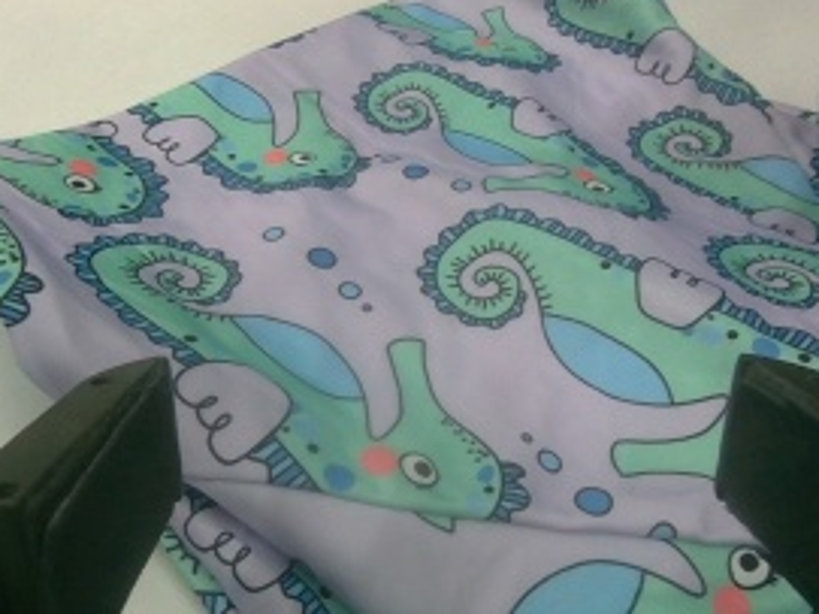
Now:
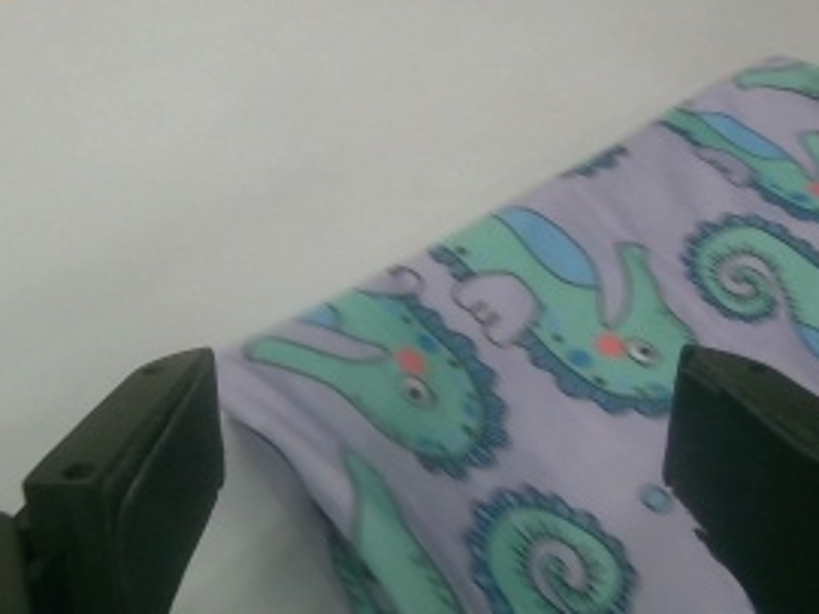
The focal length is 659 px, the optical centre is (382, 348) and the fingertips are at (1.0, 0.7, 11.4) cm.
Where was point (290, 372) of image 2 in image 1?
out of view
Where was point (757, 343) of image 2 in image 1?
[405, 144]
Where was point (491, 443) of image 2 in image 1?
[144, 214]
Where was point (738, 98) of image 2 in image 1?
out of view
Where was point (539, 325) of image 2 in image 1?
[216, 149]
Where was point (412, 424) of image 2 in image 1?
[65, 197]
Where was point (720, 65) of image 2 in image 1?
out of view
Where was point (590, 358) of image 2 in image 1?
[256, 166]
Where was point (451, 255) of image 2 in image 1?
[145, 108]
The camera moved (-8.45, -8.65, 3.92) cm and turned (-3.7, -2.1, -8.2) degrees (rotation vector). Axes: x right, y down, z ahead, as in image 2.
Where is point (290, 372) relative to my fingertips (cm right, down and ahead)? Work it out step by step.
Match in image 1: out of view, so can't triangulate
Estimated depth ≈ 15.7 cm
Right of the camera = (x - centre x) × depth / focal length = (290 - 382) × 15.7 / 659 = -2.2 cm
Down from the camera = (y - centre y) × depth / focal length = (372 - 348) × 15.7 / 659 = 0.6 cm
From the fingertips = (right, down, depth) - fingertips = (-2.2, 0.6, 15.7) - (1.0, 0.7, 11.4) = (-3.2, -0.1, 4.3) cm
Would the fingertips close on that exact spot? no
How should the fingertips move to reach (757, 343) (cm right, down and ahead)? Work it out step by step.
Match in image 1: (405, 144)
Lens distortion: small
Corrected for the turn = (405, 144) rotated by (3.7, 2.1, 8.2) degrees = (463, 103)
Disparity in x = 463 - 757 = -294 px
Pixels from centre = 463 - 382 = 81 px
Depth = (focal length × move right - pixels from centre × move ahead) / disparity = (659 × (-8.45) - 81 × 3.92) / (-294) = (-5568.55 - 317.52) / (-294) = -5886.07 / (-294) = 20.0 cm
Right of the camera = (x - centre x) × depth / focal length = (757 - 382) × 20.0 / 659 = 11.4 cm
Down from the camera = (y - centre y) × depth / focal length = (343 - 348) × 20.0 / 659 = -0.2 cm
From the fingertips = (right, down, depth) - fingertips = (11.4, -0.2, 20.0) - (1.0, 0.7, 11.4) = (10.4, -0.9, 8.6) cm
Would the fingertips close on that exact spot? no
